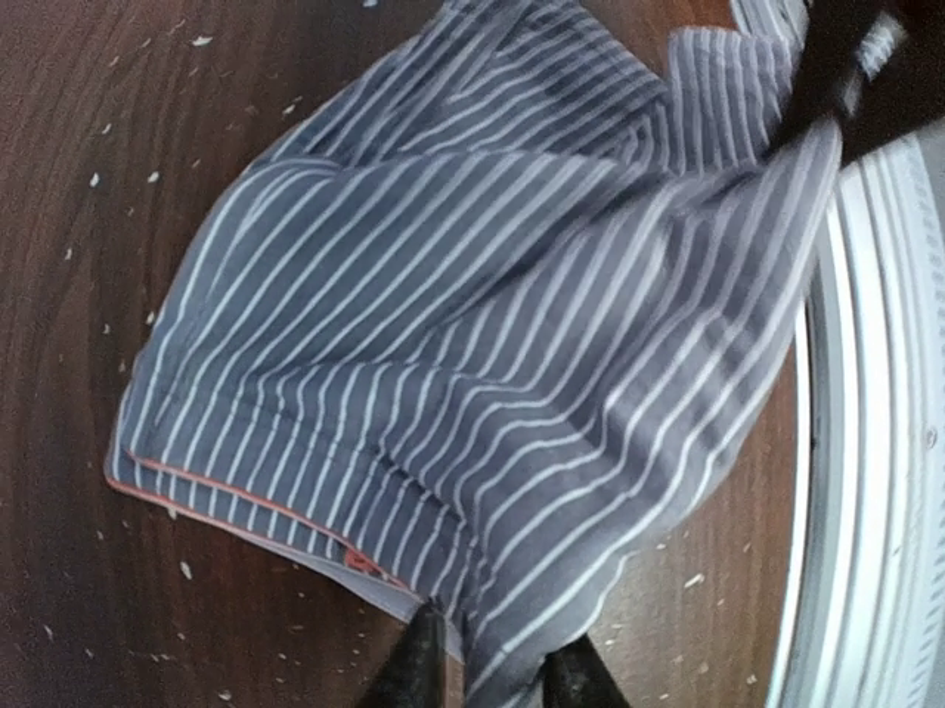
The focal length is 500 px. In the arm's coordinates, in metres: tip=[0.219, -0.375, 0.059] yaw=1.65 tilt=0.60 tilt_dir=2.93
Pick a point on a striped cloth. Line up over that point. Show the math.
Striped cloth: at (470, 339)
Where the gripper would land: (491, 621)
Offset right in the image ≈ 0.000 m
Offset up in the image ≈ 0.063 m
Image right, in the arm's axes = (cos(yaw), sin(yaw)) = (cos(1.65), sin(1.65)) = (-0.079, 0.997)
Image up, in the arm's axes = (-sin(yaw), cos(yaw)) = (-0.997, -0.079)
Move = offset right × image right + offset up × image up = 0.000 × (-0.079, 0.997) + 0.063 × (-0.997, -0.079) = (-0.063, -0.005) m
Goal = tip + move = (0.219, -0.375) + (-0.063, -0.005) = (0.156, -0.380) m
Distance to move = √((-0.063)² + (-0.005)²) = 0.063 m
Lined up already (within 0.02 m)? 0.063 ≥ 0.02, so no
